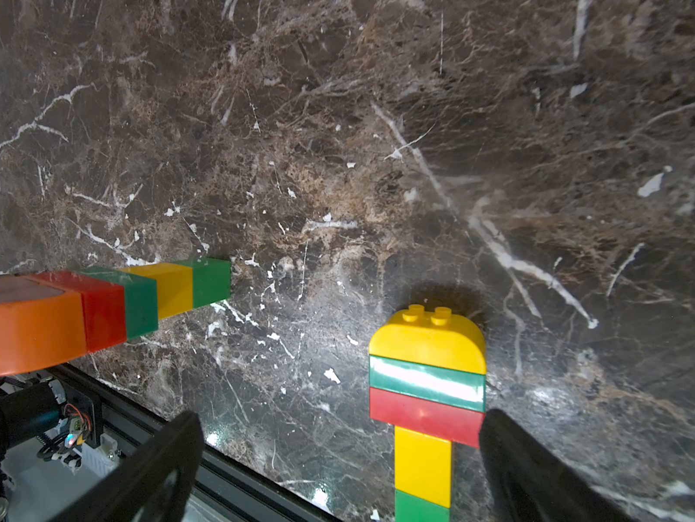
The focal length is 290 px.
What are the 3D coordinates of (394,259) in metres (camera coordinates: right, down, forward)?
(0.031, -0.001, 0.196)

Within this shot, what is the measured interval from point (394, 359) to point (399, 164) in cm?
11.2

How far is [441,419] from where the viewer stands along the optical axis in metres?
0.162

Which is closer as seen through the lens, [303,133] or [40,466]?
[303,133]

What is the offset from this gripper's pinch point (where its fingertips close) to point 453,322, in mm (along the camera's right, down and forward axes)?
(61, -18, 70)

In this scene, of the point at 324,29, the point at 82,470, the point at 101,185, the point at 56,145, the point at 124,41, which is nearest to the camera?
the point at 324,29

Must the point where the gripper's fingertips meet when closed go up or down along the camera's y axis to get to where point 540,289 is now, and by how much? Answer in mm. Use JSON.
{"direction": "up", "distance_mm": 35}

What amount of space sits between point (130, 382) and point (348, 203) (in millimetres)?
349

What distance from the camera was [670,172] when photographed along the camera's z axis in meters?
0.137

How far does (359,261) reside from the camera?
207 mm

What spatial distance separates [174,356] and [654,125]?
398 mm

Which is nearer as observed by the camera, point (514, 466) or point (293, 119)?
point (514, 466)

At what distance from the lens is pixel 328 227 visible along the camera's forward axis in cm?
21.5

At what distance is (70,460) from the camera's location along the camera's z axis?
0.431 m

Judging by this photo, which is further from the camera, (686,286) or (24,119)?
(24,119)

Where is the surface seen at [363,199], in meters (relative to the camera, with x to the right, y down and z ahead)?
(0.011, -0.040, 0.201)

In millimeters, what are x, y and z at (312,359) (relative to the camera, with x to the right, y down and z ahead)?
(-28, 74, 234)

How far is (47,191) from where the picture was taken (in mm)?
387

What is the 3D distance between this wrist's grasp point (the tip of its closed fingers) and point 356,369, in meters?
0.125

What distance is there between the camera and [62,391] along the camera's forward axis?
40.2cm

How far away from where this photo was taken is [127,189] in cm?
31.2

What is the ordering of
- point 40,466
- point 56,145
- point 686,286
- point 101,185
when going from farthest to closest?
point 40,466 > point 56,145 > point 101,185 > point 686,286

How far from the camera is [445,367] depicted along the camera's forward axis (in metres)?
0.158

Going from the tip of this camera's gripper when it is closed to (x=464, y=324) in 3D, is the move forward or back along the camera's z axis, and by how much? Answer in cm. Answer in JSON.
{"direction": "forward", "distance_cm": 7.2}

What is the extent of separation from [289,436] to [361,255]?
0.164 m

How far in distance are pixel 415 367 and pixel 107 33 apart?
1.380 ft

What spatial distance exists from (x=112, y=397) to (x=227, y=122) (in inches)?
14.16
